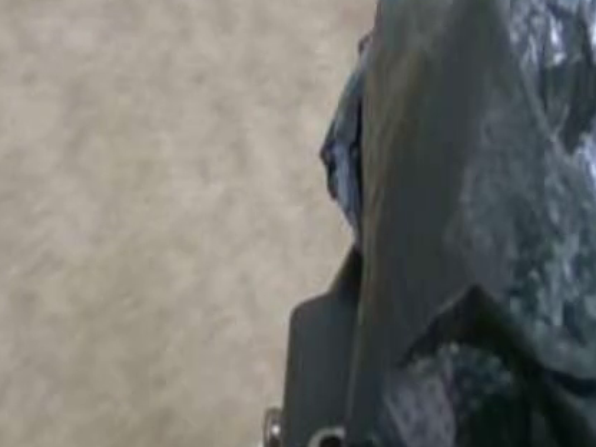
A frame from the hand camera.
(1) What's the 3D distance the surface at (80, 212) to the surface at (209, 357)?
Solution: 12.9 cm or so.
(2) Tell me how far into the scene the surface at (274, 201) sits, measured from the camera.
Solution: Close to 63.9 cm.
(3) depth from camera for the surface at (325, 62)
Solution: Maybe 79.2 cm.
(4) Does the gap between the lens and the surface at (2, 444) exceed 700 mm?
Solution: No
